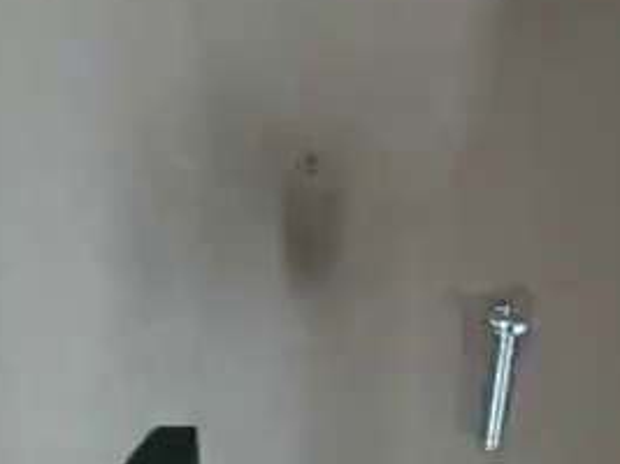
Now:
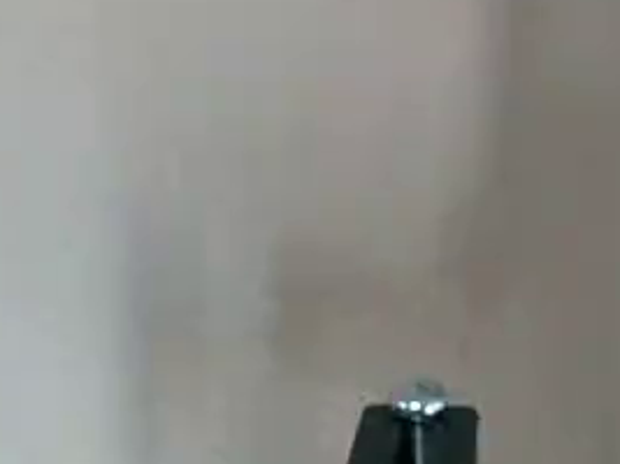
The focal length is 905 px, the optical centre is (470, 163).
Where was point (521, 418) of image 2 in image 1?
out of view
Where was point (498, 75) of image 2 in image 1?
out of view
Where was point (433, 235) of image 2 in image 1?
out of view
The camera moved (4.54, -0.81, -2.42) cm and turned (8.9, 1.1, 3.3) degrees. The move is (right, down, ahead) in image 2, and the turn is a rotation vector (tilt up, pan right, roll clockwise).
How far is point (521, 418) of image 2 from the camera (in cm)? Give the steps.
In image 1: out of view, so can't triangulate
Depth: about 21.2 cm
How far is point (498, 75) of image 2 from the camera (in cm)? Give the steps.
In image 1: out of view, so can't triangulate
Depth: about 20.8 cm
